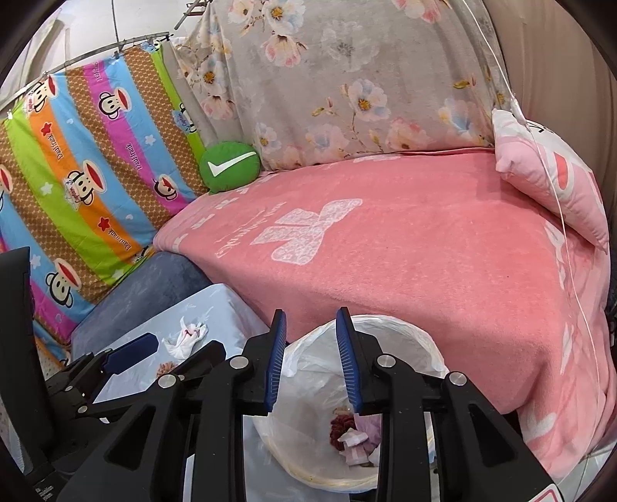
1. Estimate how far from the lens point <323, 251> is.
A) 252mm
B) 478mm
B
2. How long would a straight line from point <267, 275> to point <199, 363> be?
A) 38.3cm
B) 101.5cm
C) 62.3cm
A
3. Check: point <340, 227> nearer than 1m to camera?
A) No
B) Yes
B
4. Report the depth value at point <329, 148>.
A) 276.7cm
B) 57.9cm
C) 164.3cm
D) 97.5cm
D
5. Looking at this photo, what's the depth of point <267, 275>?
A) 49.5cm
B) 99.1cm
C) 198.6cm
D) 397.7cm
A
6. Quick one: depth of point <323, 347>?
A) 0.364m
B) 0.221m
A
